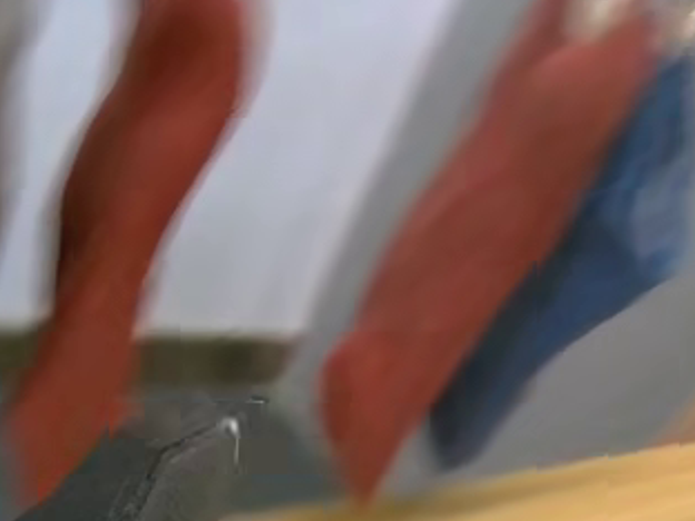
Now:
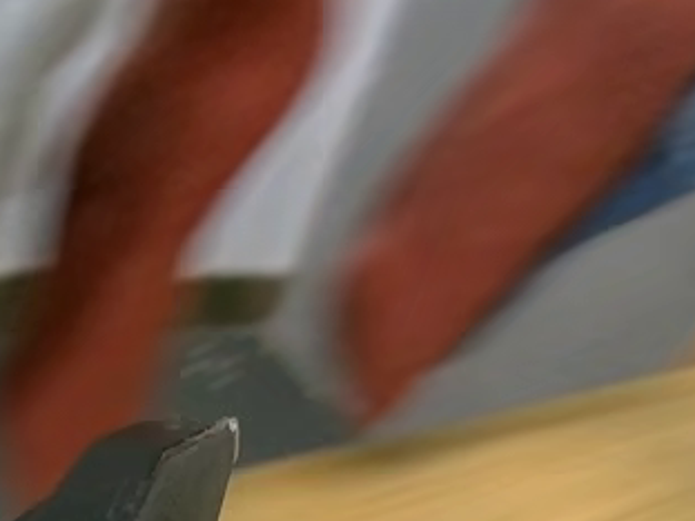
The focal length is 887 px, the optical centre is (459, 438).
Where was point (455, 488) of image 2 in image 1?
out of view
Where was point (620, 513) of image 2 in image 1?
out of view
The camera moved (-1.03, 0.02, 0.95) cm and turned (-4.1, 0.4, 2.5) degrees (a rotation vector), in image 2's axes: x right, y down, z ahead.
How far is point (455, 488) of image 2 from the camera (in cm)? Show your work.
In image 1: out of view, so can't triangulate
Depth ≈ 44.6 cm
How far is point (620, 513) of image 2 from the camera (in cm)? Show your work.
In image 1: out of view, so can't triangulate
Depth ≈ 47.3 cm
